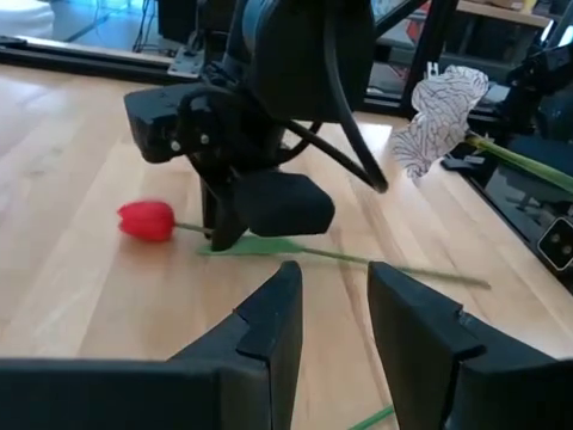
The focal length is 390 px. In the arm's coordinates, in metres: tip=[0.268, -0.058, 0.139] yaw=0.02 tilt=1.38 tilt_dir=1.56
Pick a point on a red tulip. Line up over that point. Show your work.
Red tulip: pixel (146, 221)
Spot straight below the gripper: below the picture
Gap right in the picture ~ -0.120 m
Gap up in the picture ~ 0.189 m
Picture right, in the arm's axes = (cos(yaw), sin(yaw)) = (cos(0.02), sin(0.02)) = (1.000, 0.020)
Picture up, in the arm's axes = (-sin(yaw), cos(yaw)) = (-0.020, 1.000)
Move = gap right * picture right + gap up * picture up = -0.120 * (1.000, 0.020) + 0.189 * (-0.020, 1.000) = (-0.124, 0.187) m
Goal = tip + move = (0.268, -0.058) + (-0.124, 0.187) = (0.144, 0.129) m
Length of the move = sqrt((-0.124)**2 + 0.187**2) = 0.224 m
Already lined up (within 0.02 m)? 0.224 >= 0.02, so no
